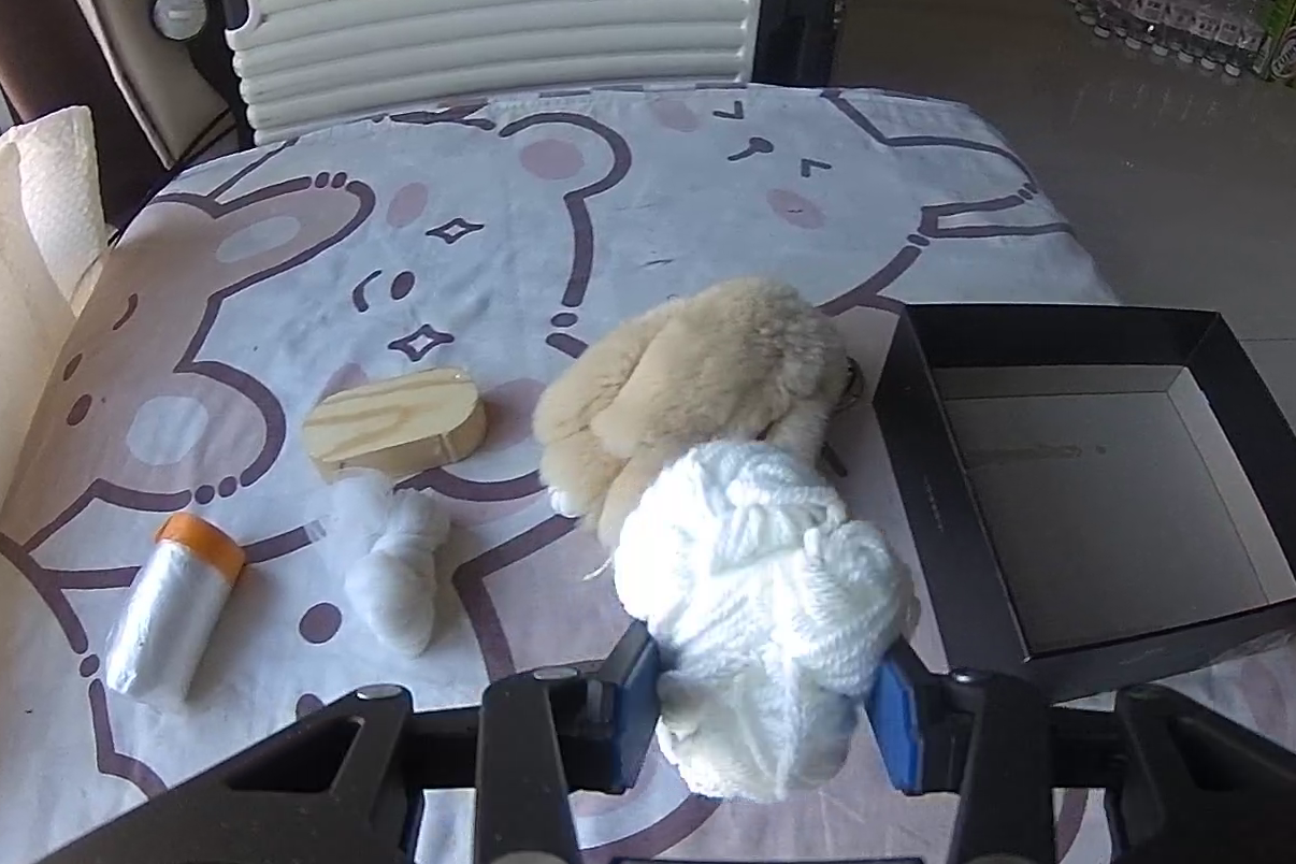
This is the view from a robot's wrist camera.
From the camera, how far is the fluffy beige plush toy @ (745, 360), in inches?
around 13.3 inches
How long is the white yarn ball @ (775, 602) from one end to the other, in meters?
around 0.065 meters
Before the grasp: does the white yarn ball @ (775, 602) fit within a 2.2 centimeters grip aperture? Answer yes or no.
no
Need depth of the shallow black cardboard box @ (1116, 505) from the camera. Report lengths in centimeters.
around 39.4 centimeters
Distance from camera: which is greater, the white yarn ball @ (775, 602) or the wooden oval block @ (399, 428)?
the wooden oval block
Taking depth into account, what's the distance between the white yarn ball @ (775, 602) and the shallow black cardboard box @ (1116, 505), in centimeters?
around 32.0 centimeters
